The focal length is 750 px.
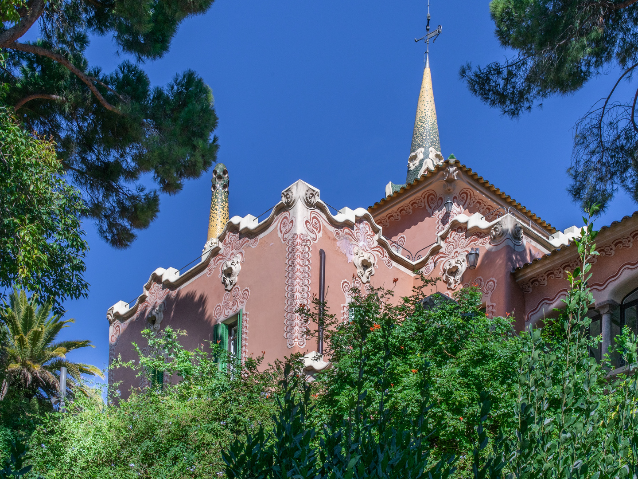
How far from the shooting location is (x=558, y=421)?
3898 mm

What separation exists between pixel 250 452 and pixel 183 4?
11774mm

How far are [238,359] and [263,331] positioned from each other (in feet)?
3.40

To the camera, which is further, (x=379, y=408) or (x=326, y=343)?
(x=326, y=343)

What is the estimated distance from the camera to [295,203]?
1186cm

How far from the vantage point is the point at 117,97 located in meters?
14.2

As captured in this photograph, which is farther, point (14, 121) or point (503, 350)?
point (14, 121)

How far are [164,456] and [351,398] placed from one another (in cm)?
518

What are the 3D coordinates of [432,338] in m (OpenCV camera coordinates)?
(1.34, 1.17, 8.88)

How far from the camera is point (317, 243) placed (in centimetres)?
1183

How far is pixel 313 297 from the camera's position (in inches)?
410

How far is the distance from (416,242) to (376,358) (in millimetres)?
7177

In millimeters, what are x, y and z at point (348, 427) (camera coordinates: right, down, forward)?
(152, 987, 3925)

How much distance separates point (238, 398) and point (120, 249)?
738 cm

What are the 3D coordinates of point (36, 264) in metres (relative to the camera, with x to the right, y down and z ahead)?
(-3.79, 0.34, 9.97)

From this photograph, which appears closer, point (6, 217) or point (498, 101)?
point (6, 217)

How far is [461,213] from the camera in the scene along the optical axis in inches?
560

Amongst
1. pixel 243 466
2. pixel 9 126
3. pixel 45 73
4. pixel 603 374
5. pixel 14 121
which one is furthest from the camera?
pixel 45 73

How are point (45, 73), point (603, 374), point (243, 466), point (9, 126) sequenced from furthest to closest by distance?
point (45, 73) → point (9, 126) → point (603, 374) → point (243, 466)

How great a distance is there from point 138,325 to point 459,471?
29.0 feet

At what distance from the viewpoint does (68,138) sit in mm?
14832

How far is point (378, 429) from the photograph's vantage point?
420cm

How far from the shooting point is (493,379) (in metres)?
8.08
